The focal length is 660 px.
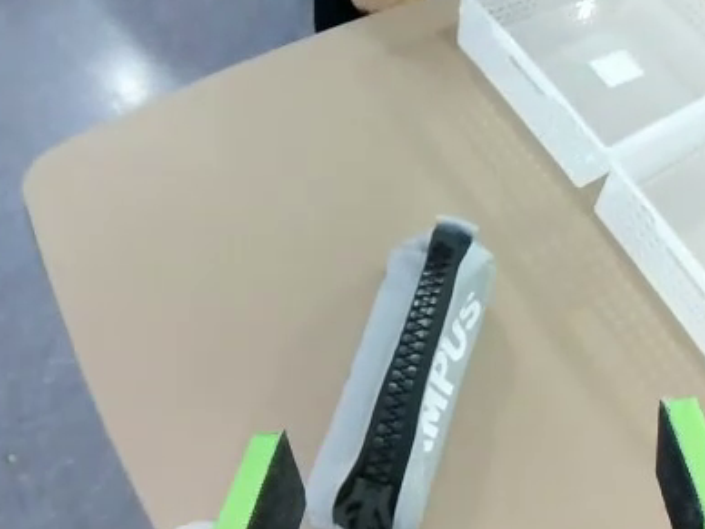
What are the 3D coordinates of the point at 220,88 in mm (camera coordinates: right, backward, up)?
(-122, -579, 158)

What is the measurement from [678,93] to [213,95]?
0.457 metres

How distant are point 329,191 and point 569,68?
0.896 ft

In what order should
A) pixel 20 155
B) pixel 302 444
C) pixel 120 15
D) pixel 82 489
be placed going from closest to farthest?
pixel 302 444 < pixel 82 489 < pixel 20 155 < pixel 120 15

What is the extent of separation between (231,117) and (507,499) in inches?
15.17

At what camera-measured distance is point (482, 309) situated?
47.3 centimetres

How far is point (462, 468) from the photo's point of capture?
1.458ft

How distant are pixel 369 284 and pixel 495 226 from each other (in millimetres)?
115

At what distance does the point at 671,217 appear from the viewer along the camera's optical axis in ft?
1.752

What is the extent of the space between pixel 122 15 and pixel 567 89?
1.649 metres

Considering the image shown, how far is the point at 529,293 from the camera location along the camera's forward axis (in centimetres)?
50.3

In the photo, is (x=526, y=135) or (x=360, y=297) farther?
(x=526, y=135)

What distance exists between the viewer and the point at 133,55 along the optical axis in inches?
69.41

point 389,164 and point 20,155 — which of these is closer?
point 389,164

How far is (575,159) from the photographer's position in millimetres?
523

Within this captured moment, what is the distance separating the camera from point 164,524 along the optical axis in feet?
1.379

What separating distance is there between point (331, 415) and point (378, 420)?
101 millimetres

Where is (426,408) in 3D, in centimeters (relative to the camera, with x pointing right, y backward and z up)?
(4.7, -42.3, -9.4)

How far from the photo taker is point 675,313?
1.613ft

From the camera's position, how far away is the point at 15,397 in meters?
1.342

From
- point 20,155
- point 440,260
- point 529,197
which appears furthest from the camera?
point 20,155

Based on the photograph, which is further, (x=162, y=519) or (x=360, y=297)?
(x=360, y=297)

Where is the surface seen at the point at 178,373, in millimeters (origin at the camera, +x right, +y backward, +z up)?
(-127, -467, -79)
